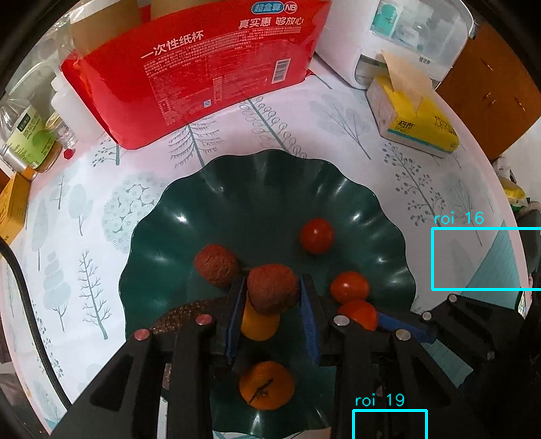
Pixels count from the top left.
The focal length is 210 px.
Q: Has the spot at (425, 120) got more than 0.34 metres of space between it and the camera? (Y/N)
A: N
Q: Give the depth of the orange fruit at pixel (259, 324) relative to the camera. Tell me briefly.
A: Roughly 0.123 metres.
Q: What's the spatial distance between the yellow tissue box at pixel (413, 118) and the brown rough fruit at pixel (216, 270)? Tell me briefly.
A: That's roughly 0.273 metres.
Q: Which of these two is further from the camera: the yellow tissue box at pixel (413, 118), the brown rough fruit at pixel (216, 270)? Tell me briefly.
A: I think the yellow tissue box.
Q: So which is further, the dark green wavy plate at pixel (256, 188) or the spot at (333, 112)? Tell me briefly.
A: My answer is the spot at (333, 112).
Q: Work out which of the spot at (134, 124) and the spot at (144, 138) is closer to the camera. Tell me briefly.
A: The nearer one is the spot at (134, 124).
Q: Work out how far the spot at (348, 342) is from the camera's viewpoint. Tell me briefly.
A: Close to 0.064 metres.
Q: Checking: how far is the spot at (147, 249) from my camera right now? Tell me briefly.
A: About 0.146 metres.
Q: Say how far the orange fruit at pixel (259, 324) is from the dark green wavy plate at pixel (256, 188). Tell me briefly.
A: About 0.109 metres.
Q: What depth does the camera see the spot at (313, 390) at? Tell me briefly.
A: Its depth is about 0.130 metres.
